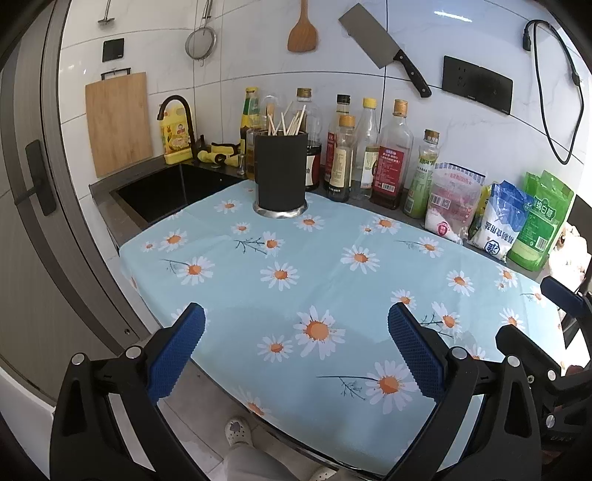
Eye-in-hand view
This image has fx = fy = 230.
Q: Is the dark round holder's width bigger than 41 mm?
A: yes
